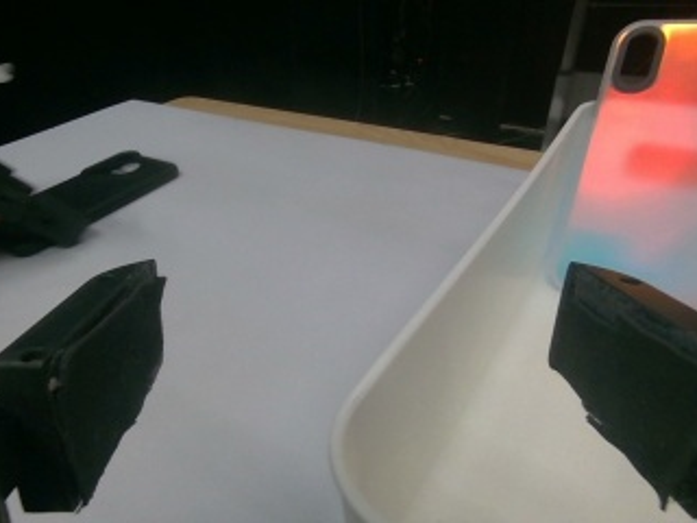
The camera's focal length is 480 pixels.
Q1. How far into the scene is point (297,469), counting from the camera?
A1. 7.7 inches.

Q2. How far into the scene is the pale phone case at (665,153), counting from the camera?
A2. 10.3 inches.

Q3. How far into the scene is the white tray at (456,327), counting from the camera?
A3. 6.2 inches.

